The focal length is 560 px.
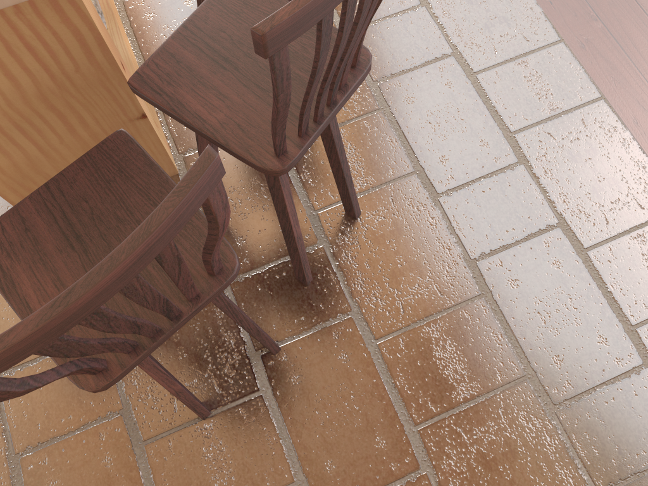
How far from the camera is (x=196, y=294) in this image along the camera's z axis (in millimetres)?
1066

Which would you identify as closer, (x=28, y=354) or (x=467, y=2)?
(x=28, y=354)

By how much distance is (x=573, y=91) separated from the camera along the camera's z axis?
2219mm

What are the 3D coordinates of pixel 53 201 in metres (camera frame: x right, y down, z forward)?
(-0.55, -0.08, 1.15)

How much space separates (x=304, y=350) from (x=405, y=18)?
1445 millimetres

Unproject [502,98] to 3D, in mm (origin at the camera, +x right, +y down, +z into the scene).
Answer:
(705, -570, 2212)

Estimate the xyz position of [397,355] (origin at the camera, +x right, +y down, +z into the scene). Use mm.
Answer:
(246, 377, 1875)

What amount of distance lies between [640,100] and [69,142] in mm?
2092

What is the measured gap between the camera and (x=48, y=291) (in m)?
1.08

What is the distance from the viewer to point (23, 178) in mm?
1780

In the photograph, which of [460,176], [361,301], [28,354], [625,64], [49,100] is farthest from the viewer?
[625,64]

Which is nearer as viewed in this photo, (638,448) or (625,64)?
(638,448)

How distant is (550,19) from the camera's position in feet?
7.68

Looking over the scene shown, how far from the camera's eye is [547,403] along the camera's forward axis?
5.95ft

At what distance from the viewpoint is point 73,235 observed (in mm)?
1119

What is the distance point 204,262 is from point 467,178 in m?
1.34

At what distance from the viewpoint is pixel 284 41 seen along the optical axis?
750mm

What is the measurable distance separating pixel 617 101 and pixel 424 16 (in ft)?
2.77

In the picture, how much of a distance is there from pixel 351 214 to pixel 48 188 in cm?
110

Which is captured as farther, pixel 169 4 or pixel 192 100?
pixel 169 4

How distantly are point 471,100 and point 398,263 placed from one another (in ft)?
2.44

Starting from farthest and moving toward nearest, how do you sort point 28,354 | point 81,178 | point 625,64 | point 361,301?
point 625,64, point 361,301, point 81,178, point 28,354

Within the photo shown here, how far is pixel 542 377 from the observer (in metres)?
1.84
